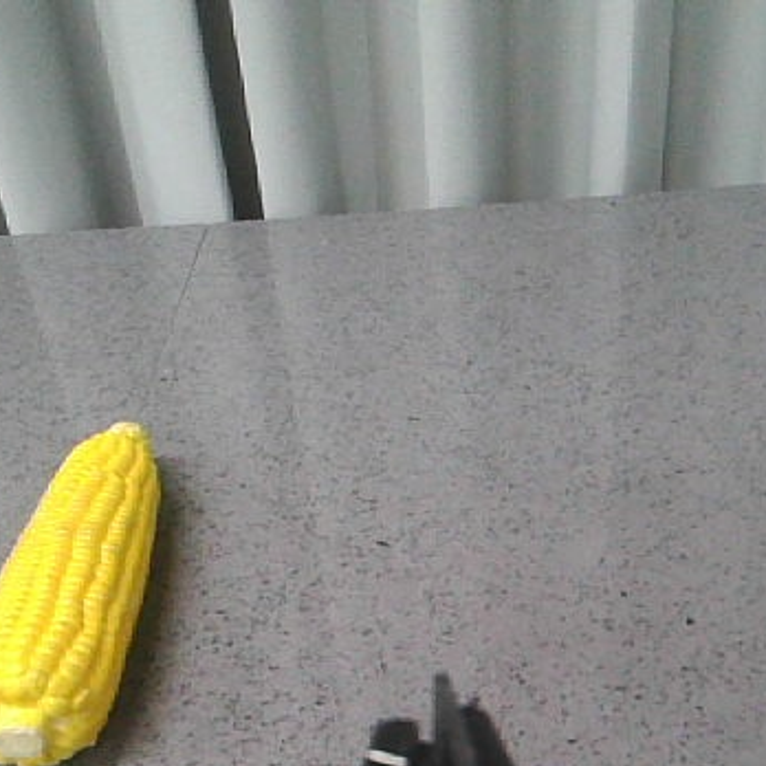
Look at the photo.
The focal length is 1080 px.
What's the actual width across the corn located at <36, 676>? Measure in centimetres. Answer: Close to 4.8cm.
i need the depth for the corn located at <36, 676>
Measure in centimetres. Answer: I'd say 33.3cm.
